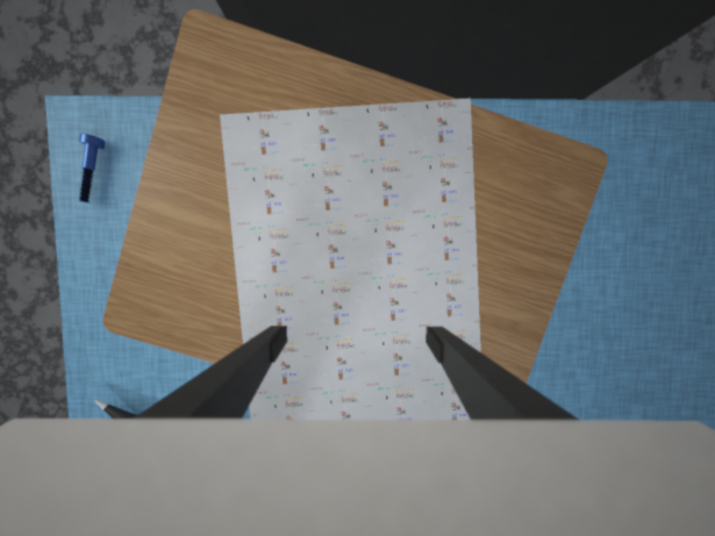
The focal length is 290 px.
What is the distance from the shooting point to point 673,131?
24.8 centimetres

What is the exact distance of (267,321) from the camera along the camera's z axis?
251mm

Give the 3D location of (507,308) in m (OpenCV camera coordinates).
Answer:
(0.133, 0.036, 0.255)

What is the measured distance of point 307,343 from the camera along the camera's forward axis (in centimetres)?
25.3

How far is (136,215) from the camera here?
0.243 m

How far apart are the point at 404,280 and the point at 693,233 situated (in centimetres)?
26.0

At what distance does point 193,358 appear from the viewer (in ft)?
0.830

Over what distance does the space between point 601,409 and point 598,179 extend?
20.8 cm

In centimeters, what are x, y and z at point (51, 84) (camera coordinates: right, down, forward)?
(-109.4, -65.6, 101.9)

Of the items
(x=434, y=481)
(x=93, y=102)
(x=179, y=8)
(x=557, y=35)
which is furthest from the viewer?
(x=179, y=8)

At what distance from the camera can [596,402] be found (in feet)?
0.866

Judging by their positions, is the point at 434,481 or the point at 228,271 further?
the point at 228,271

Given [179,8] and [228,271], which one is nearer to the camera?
[228,271]

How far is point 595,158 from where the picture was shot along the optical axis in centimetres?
24.7

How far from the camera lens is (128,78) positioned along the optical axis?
3.356 ft

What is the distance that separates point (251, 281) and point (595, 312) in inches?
12.07

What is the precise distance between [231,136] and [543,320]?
1.029ft
